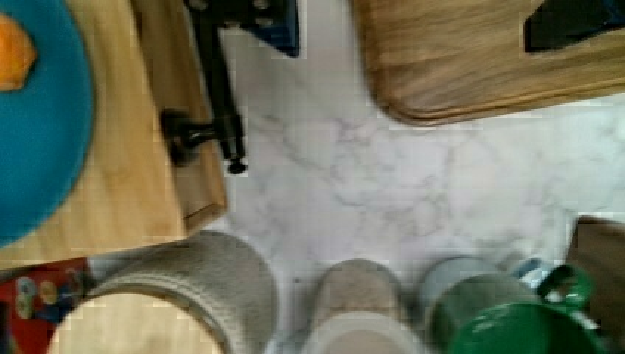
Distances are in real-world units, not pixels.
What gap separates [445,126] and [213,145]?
238 millimetres

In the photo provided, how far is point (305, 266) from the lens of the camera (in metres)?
0.484

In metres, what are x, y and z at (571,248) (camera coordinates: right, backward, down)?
(0.246, -0.446, 0.075)

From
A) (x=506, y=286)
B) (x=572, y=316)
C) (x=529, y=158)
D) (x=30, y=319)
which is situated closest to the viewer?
(x=572, y=316)

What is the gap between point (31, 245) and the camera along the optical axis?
364 mm

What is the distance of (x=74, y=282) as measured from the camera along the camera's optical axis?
1.524 feet

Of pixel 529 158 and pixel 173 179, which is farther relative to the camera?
pixel 529 158

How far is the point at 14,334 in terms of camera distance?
14.65 inches

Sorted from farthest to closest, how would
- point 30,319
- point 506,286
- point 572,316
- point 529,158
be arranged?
point 529,158 > point 30,319 > point 506,286 > point 572,316

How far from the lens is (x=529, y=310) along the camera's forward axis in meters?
0.363

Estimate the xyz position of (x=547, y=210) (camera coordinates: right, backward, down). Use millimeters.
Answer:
(226, -452, 38)

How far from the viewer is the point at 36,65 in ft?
1.131

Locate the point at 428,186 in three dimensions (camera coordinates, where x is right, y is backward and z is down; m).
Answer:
(0.111, -0.462, 0.015)

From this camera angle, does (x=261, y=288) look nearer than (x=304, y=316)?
Yes

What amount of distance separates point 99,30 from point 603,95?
44.4 cm

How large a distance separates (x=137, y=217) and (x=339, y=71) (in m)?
0.236

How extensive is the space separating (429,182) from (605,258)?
0.163 metres

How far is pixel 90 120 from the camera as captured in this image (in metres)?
0.329

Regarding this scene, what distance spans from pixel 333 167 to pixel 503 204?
6.83 inches

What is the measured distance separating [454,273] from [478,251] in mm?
69

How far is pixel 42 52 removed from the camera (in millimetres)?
342

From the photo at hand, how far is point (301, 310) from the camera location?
1.603 ft

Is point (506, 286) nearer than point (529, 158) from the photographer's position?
Yes
